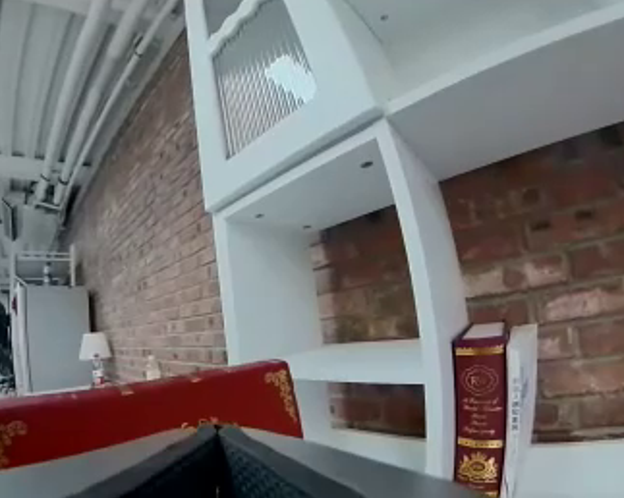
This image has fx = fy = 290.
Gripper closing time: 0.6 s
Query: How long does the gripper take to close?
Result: The gripper takes 0.6 s to close.
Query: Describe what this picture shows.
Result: A gripper's dark jaws are at the bottom of the view by a red item with gold decoration, in front of a white shelf unit holding books against a brick wall.
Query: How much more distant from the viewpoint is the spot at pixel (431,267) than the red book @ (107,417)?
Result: 148 millimeters
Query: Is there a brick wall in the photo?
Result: Yes, there is a brick wall.
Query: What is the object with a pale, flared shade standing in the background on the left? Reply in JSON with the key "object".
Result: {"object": "lamp"}
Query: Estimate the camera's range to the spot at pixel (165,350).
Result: 1097 millimeters
